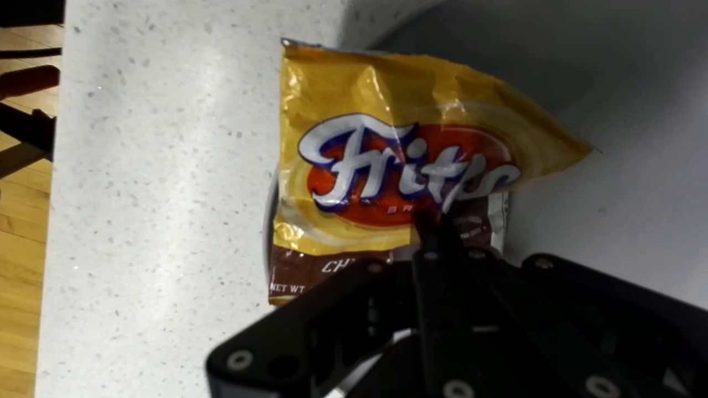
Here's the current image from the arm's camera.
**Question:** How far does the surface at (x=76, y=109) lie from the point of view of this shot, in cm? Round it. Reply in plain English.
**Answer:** In camera coordinates, the surface at (x=76, y=109) has a depth of 18 centimeters.

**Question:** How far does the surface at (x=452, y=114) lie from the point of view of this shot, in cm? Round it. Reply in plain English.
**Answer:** In camera coordinates, the surface at (x=452, y=114) has a depth of 13 centimeters.

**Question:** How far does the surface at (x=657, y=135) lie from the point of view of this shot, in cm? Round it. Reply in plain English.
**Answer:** In camera coordinates, the surface at (x=657, y=135) has a depth of 19 centimeters.

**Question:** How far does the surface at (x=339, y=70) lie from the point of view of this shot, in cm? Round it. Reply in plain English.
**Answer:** In camera coordinates, the surface at (x=339, y=70) has a depth of 12 centimeters.

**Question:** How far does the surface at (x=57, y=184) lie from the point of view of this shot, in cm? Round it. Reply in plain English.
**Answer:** In camera coordinates, the surface at (x=57, y=184) has a depth of 20 centimeters.

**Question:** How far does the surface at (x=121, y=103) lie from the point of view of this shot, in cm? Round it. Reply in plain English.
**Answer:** In camera coordinates, the surface at (x=121, y=103) has a depth of 18 centimeters.

